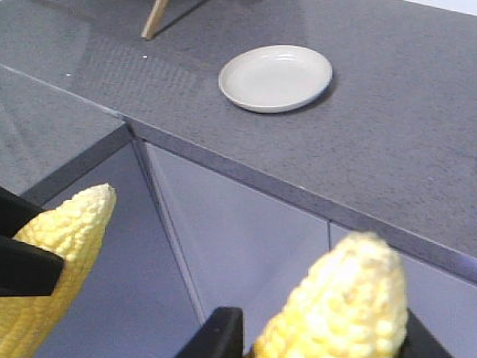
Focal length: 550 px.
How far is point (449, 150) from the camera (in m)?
0.808
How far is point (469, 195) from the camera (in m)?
0.742
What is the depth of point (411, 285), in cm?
78.5
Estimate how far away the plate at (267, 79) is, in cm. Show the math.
True size ~ 19.3 cm
Edge pixels: (219, 79), (330, 79)
Size in pixels = 330 - 219 = 111 px
Distance = focal length * true size / size in pixels = 550 * 19.3 / 111 = 95.6 cm
